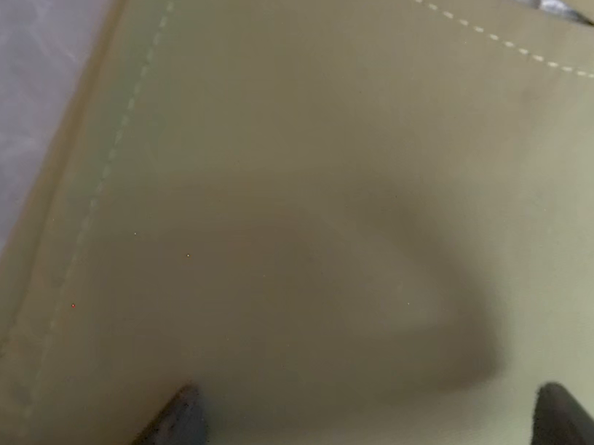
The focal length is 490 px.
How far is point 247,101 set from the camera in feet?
0.32

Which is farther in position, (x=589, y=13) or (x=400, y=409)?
(x=400, y=409)

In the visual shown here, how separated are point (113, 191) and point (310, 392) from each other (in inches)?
2.17

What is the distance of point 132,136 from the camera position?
0.10 meters

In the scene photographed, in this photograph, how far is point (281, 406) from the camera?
0.11 metres

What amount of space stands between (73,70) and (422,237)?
0.246 feet

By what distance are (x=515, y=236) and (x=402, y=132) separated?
0.03 m

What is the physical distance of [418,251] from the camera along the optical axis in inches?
4.12

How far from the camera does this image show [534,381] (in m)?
0.11

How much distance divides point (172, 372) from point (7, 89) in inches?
2.32

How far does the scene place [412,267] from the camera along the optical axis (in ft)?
0.35

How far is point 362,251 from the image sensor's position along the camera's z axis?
10.4 cm

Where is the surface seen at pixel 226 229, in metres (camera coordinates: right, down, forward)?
(-0.013, 0.001, 0.103)

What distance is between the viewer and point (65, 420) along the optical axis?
109mm

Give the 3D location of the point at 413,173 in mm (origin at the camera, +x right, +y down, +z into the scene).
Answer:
(25, -10, 101)

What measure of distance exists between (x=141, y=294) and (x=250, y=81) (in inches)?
1.74

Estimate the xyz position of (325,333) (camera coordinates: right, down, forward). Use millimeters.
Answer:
(7, 21, 108)

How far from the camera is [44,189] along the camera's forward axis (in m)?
0.10

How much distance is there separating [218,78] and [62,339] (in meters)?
0.06
